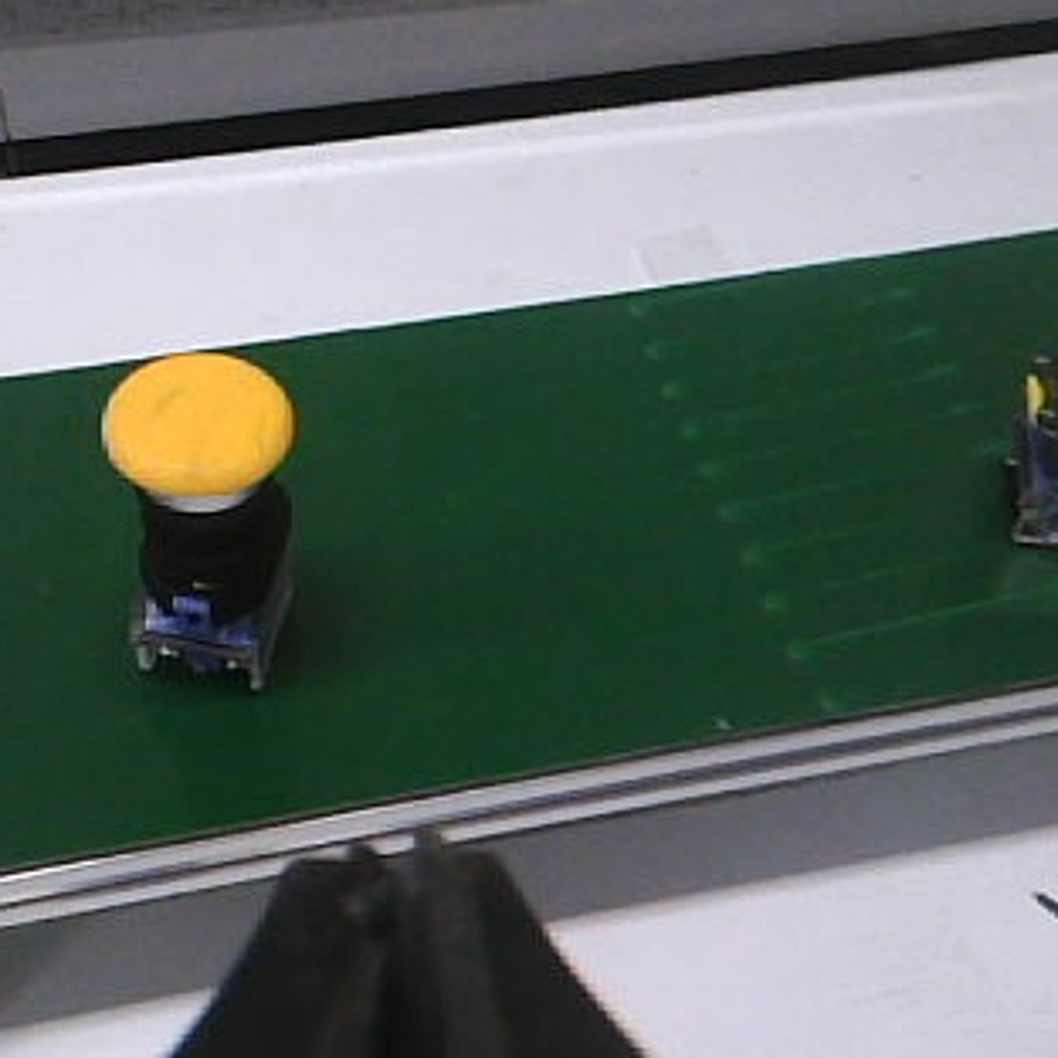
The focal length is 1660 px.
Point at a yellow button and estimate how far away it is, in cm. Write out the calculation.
Location: (201, 422)
Edges: (103, 425), (293, 425)
Span in the image = 293 − 103 = 190 px
Physical span ≈ 3.7 cm
Depth = focal length × physical span / span in the image = 1660 × 3.7 / 190 = 32.3 cm
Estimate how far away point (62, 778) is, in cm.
36.0
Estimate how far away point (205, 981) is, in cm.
40.7
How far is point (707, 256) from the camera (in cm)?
57.8
